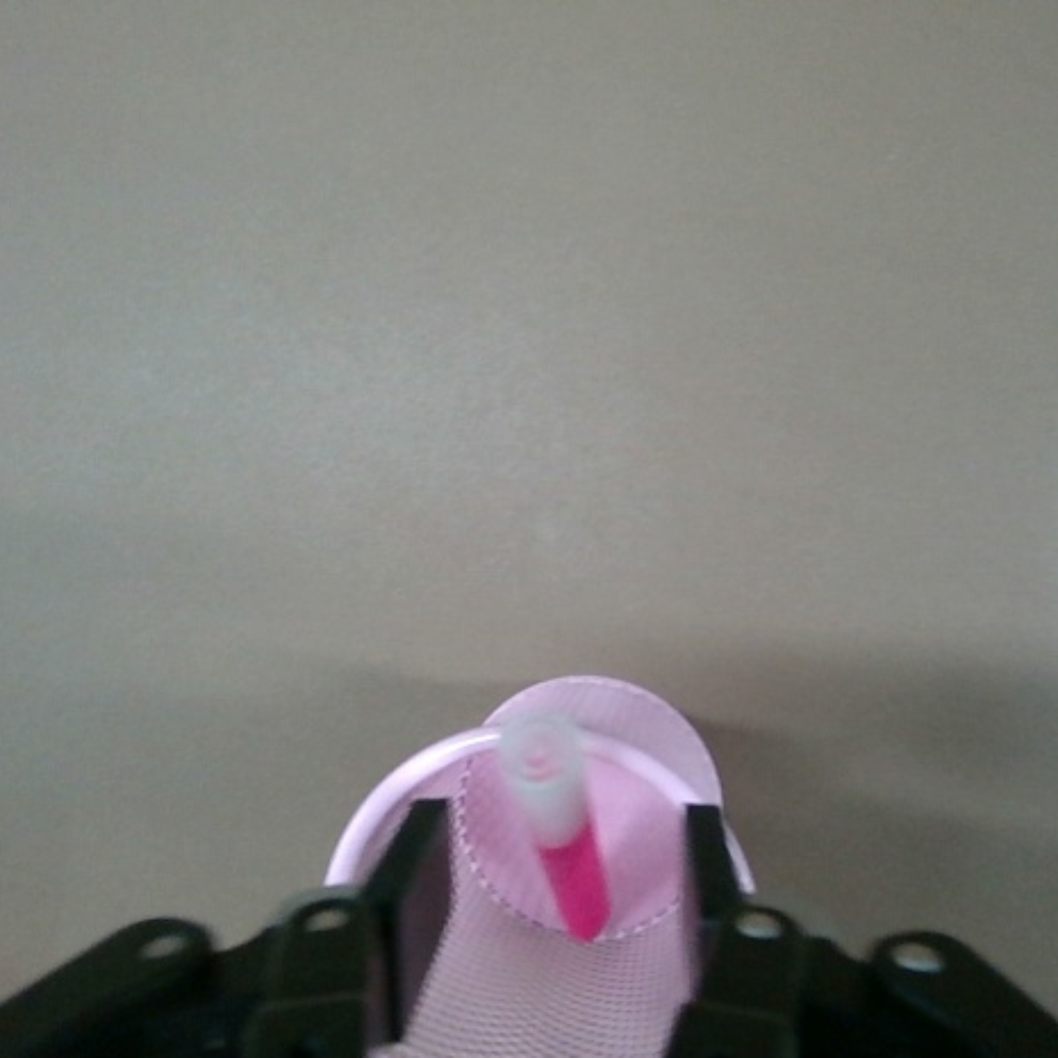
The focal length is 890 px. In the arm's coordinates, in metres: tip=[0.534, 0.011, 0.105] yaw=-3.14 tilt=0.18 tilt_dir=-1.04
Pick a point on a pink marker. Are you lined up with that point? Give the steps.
Pink marker: pixel (572, 865)
Where the gripper would land: (586, 843)
Offset right in the picture ~ -0.006 m
Offset up in the picture ~ -0.009 m
Picture right, in the arm's axes = (cos(yaw), sin(yaw)) = (cos(-3.14), sin(-3.14)) = (-1.000, -0.002)
Picture up, in the arm's axes = (-sin(yaw), cos(yaw)) = (0.002, -1.000)
Move = offset right * picture right + offset up * picture up = -0.006 * (-1.000, -0.002) + (-0.009) * (0.002, -1.000) = (0.006, 0.009) m
Goal = tip + move = (0.534, 0.011) + (0.006, 0.009) = (0.540, 0.020) m
Distance to move = sqrt(0.006**2 + 0.009**2) = 0.011 m
Lined up (within 0.02 m)? 0.011 < 0.02, so yes
